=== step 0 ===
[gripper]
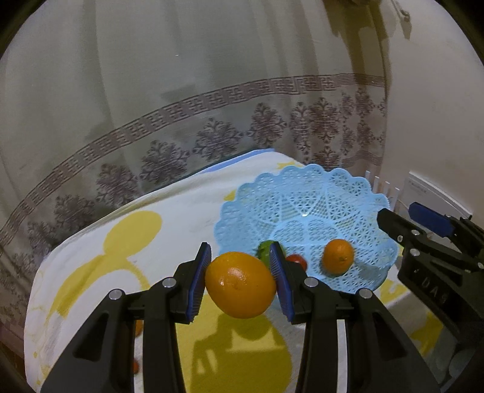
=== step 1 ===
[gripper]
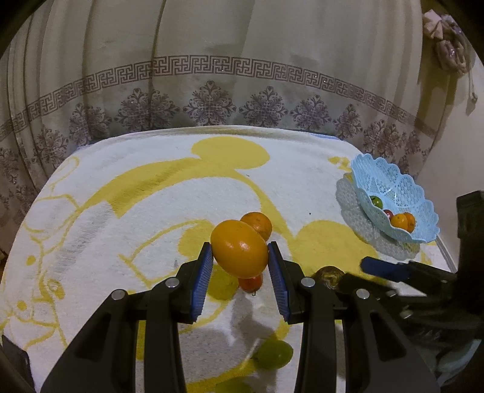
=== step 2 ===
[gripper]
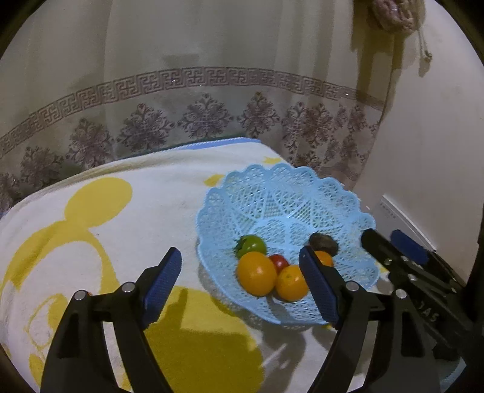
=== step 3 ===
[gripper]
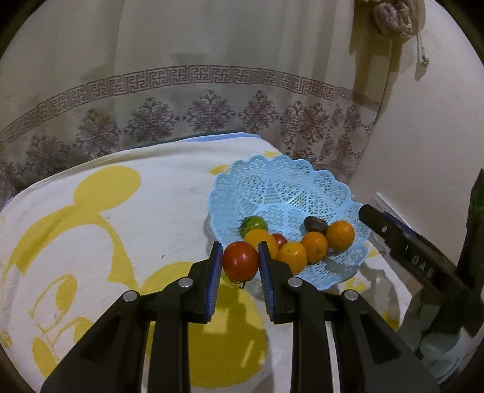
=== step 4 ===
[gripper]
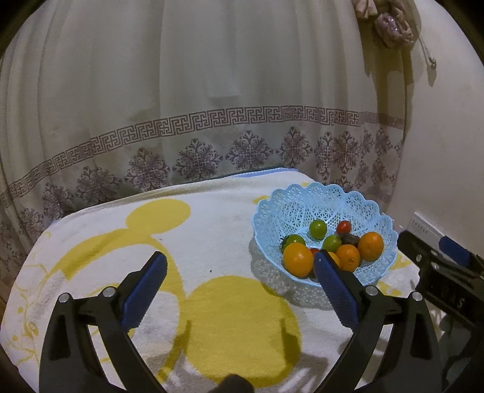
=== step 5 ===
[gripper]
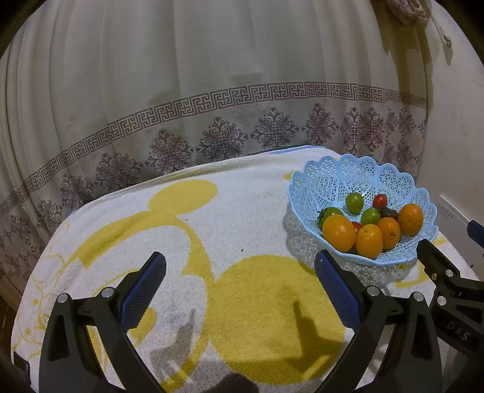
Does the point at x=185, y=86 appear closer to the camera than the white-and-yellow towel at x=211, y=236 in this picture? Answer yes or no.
no
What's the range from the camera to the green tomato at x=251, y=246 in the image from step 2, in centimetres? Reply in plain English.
The z-distance from the camera to the green tomato at x=251, y=246 in the image from step 2 is 19.0 cm.
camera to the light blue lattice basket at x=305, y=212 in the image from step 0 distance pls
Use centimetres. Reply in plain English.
Along the camera's viewing axis, the light blue lattice basket at x=305, y=212 in the image from step 0 is 26.7 cm out.
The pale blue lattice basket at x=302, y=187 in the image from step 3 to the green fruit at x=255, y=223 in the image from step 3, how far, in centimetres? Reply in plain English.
The direct distance between the pale blue lattice basket at x=302, y=187 in the image from step 3 and the green fruit at x=255, y=223 in the image from step 3 works out to 12.6 cm.
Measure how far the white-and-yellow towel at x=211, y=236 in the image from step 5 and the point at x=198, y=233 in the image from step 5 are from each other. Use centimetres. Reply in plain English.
Between the white-and-yellow towel at x=211, y=236 in the image from step 5 and the point at x=198, y=233 in the image from step 5, the distance is 2.5 cm.
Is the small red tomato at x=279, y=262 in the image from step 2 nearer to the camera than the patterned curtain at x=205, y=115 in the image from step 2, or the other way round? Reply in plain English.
The patterned curtain at x=205, y=115 in the image from step 2 and the small red tomato at x=279, y=262 in the image from step 2 differ in depth, and the closer of them is the small red tomato.
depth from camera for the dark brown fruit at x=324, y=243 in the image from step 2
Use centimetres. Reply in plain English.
The scene depth at the dark brown fruit at x=324, y=243 in the image from step 2 is 19.9 cm.
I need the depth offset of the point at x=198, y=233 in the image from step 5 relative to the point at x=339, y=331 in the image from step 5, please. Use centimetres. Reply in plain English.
The extra depth of the point at x=198, y=233 in the image from step 5 over the point at x=339, y=331 in the image from step 5 is 14.9 cm.
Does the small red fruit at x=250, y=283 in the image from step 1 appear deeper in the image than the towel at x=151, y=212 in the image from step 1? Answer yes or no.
no
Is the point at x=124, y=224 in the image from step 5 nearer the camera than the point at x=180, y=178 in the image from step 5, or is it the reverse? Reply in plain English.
In the comparison between the point at x=124, y=224 in the image from step 5 and the point at x=180, y=178 in the image from step 5, the closer to the camera is the point at x=124, y=224 in the image from step 5.
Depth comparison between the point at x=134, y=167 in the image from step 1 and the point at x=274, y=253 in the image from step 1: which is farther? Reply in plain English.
Out of the point at x=134, y=167 in the image from step 1 and the point at x=274, y=253 in the image from step 1, the one further from the camera is the point at x=134, y=167 in the image from step 1.
